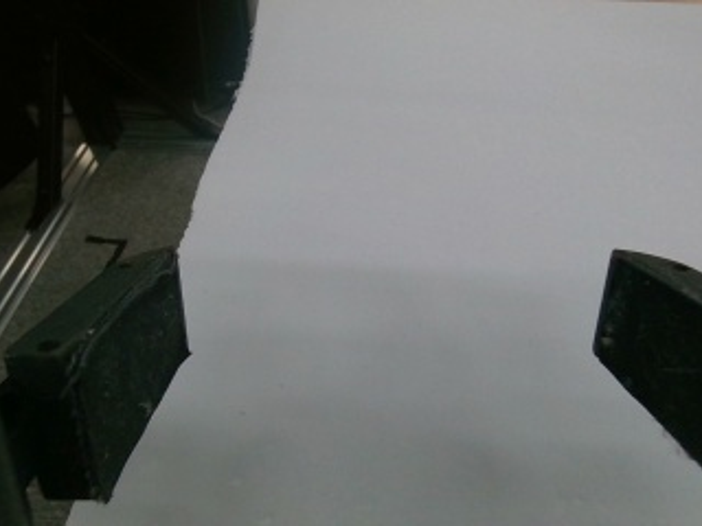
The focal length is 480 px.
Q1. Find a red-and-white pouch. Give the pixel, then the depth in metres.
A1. Can't see any red-and-white pouch.

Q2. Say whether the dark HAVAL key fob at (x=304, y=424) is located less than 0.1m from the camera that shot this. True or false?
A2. Dark HAVAL key fob not visible.

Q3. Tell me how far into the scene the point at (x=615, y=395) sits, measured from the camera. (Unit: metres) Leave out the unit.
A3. 0.141

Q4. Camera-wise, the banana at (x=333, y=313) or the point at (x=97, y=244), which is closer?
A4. Not in the image.

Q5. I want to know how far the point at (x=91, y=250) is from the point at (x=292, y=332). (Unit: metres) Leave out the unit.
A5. 1.219

